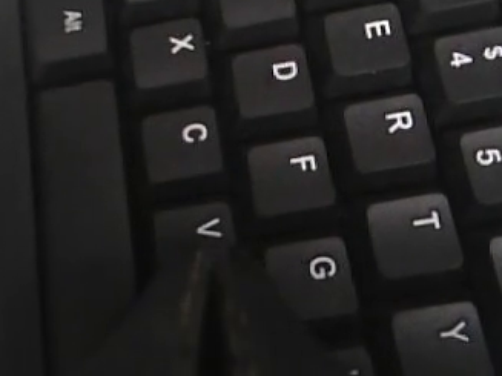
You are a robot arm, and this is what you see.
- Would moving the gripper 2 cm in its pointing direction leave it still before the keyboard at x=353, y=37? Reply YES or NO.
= YES
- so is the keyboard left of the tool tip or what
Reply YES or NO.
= NO
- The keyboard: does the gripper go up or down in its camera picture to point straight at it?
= up
